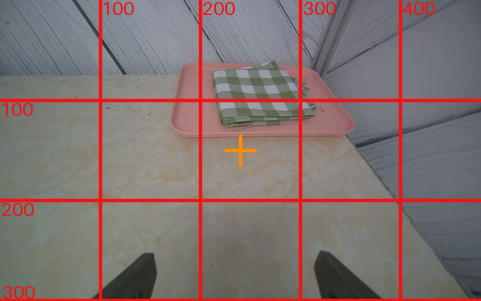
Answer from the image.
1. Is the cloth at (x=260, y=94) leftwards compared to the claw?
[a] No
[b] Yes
[a] No
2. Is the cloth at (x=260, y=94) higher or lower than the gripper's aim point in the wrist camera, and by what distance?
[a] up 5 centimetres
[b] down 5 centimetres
[a] up 5 centimetres
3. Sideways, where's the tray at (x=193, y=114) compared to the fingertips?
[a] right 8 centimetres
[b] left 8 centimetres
[b] left 8 centimetres
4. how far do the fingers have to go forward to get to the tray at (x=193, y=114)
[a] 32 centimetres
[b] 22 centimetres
[b] 22 centimetres
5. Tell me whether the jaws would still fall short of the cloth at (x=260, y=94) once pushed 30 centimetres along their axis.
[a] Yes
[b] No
[b] No
